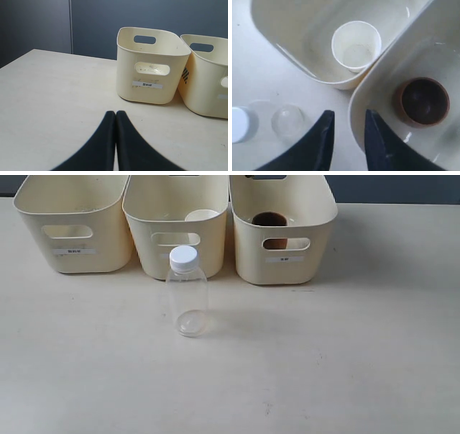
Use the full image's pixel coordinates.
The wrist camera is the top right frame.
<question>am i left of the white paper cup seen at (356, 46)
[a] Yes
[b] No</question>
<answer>a</answer>
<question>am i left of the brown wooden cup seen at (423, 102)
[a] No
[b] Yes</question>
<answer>b</answer>
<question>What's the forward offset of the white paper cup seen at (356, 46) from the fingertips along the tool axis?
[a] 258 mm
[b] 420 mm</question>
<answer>a</answer>
